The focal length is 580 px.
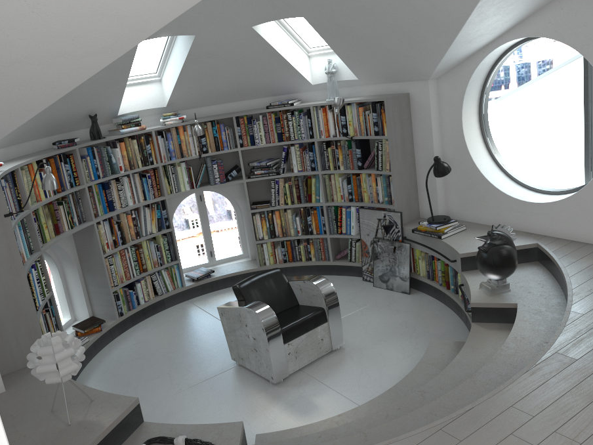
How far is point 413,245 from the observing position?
20.1 ft

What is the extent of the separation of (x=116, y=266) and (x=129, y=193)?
801 mm

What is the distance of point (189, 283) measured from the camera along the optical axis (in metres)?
6.95

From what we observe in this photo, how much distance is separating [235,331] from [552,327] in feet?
8.28

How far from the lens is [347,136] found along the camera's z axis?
6.42 meters

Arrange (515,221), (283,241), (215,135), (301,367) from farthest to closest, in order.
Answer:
(283,241) > (215,135) > (515,221) > (301,367)

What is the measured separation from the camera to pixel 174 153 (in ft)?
21.5

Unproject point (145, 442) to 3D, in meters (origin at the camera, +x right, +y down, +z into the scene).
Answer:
(-0.88, 1.29, 3.41)

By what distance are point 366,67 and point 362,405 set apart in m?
3.44

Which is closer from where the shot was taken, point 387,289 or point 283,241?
point 387,289

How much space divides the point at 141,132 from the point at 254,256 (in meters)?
2.17

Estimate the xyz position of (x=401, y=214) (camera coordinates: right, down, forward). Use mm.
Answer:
(1110, -87, 6154)

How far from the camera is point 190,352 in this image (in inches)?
221

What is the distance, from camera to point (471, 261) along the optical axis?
17.2 feet

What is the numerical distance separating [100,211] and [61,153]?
720mm

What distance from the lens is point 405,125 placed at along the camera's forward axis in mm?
6100

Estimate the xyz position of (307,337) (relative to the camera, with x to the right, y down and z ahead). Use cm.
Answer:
(10, 98, 499)

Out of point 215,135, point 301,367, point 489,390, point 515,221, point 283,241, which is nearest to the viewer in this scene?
point 489,390

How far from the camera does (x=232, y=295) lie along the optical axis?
22.5 ft

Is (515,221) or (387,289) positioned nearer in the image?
(515,221)

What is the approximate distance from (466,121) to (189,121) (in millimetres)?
2987

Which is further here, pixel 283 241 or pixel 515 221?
pixel 283 241

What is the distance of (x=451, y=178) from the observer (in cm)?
609
